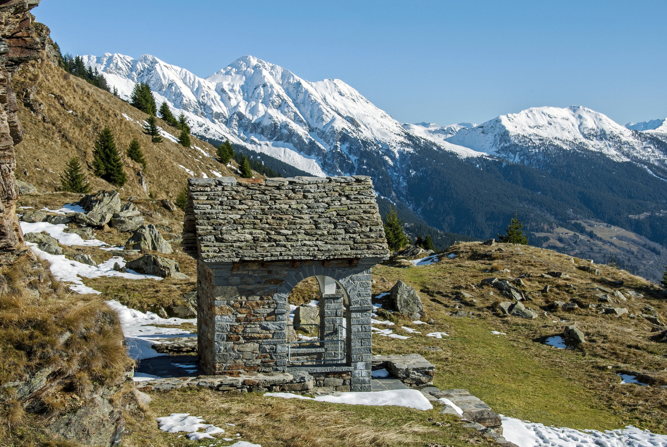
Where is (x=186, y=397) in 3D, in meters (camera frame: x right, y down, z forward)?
(-3.65, 4.32, 12.53)

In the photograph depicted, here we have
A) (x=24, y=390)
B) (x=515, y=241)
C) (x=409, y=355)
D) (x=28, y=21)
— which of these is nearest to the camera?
(x=24, y=390)

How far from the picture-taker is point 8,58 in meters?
11.7

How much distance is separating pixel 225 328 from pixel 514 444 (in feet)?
26.0

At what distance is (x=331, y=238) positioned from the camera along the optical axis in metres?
14.5

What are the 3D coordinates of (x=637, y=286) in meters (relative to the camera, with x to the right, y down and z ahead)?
(23.52, 4.84, 39.00)

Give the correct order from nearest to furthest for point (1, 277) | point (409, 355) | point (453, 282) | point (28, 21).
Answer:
point (1, 277), point (28, 21), point (409, 355), point (453, 282)

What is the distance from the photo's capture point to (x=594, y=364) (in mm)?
22000

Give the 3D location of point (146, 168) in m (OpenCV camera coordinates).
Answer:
(-25.12, -7.40, 67.69)

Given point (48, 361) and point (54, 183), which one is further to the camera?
point (54, 183)

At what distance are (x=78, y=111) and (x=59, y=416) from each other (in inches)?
2577

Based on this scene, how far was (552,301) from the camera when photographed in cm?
3372

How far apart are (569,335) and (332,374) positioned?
16.0 m

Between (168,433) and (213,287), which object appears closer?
(168,433)

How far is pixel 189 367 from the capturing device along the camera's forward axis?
16.0 m

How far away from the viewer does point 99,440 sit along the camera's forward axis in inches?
323

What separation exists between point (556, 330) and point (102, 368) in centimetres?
2486

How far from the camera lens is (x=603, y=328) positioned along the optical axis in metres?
27.6

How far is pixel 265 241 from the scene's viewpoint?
14102 mm

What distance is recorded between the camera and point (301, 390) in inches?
560

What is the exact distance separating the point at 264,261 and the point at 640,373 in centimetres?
1599

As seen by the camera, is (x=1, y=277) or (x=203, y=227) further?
(x=203, y=227)

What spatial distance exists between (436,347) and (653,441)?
10.2m
